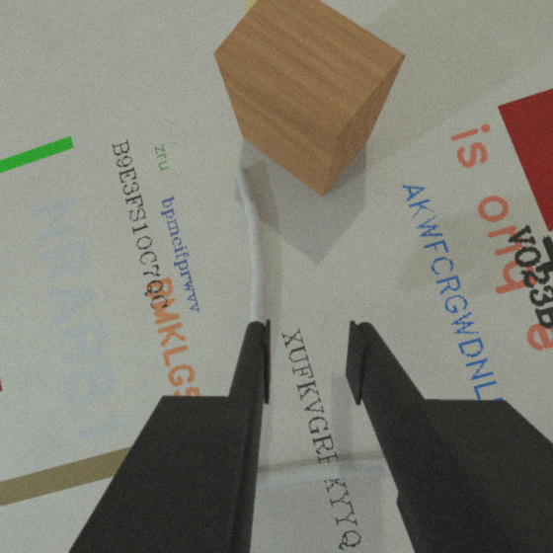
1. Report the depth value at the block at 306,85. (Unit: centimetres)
8.4 centimetres.
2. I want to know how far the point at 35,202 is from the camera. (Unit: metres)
0.143 metres, roughly.
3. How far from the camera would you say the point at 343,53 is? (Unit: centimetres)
Maybe 8.4 centimetres.
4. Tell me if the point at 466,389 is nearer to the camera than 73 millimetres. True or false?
false
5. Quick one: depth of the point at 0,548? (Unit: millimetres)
Around 129 millimetres.
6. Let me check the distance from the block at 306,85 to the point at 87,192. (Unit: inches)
I get 5.0 inches.
